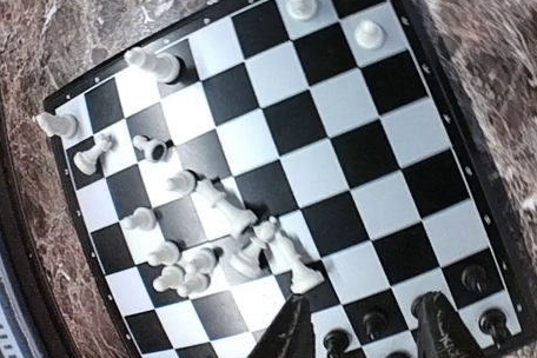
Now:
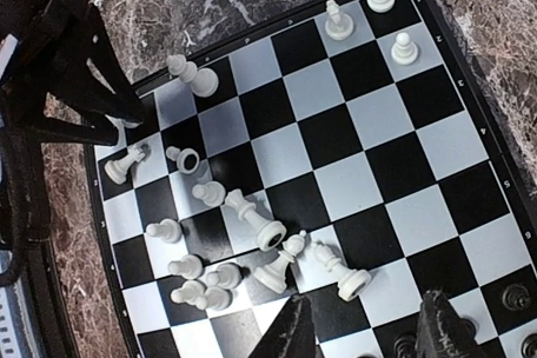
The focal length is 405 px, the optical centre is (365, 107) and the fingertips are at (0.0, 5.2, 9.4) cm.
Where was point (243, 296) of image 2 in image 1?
[220, 278]
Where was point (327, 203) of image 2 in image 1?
[295, 189]
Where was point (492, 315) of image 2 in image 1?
[453, 292]
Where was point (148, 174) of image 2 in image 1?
[117, 163]
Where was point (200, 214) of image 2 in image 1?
[172, 202]
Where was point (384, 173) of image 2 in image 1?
[349, 160]
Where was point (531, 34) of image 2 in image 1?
[500, 14]
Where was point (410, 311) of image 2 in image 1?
[376, 290]
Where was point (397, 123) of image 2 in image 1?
[361, 109]
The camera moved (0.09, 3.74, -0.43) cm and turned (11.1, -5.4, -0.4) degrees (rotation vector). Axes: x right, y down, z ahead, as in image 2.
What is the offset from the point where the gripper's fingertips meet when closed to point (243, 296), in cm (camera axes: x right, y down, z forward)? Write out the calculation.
In image 1: (220, 278)
Lens distortion: significant, but it mostly cancels in the depth
With the camera's turn undone = (220, 278) rotated by (-11.1, 5.4, 0.4) degrees = (247, 372)
Parallax in y = 372 - 296 = 76 px
Pixels from centre = 372 - 107 = 265 px
Depth = (focal length * move down - pixels from centre * move ahead) / parallax = (405 * 3.74 - 265 * (-0.43)) / 76 = (1514.7 - (-113.95)) / 76 = 1628.65 / 76 = 21.4 cm
Right of the camera ≈ -7.2 cm
Down from the camera ≈ 11.2 cm
Offset = (right, down, depth) - fingertips = (-7.2, 11.2, 21.4) - (0.0, 5.2, 9.4) = (-7.2, 6.0, 12.0) cm
If I closed now, would that point be between the fingertips? no
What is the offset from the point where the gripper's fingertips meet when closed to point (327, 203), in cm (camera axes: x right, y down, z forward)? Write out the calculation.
In image 1: (295, 189)
Lens distortion: small
With the camera's turn undone = (295, 189) rotated by (-11.1, 5.4, 0.4) degrees = (330, 273)
Parallax in y = 273 - 203 = 70 px
Pixels from centre = 273 - 107 = 166 px
Depth = (focal length * move down - pixels from centre * move ahead) / parallax = (405 * 3.74 - 166 * (-0.43)) / 70 = (1514.7 - (-71.38)) / 70 = 1586.08 / 70 = 22.7 cm
Right of the camera = (x - centre x) * depth / focal length = (327 - 365) * 22.7 / 405 = -2.1 cm
Down from the camera = (y - centre y) * depth / focal length = (203 - 107) * 22.7 / 405 = 5.4 cm
Offset = (right, down, depth) - fingertips = (-2.1, 5.4, 22.7) - (0.0, 5.2, 9.4) = (-2.1, 0.2, 13.3) cm
If I closed now, would that point be between the fingertips? no
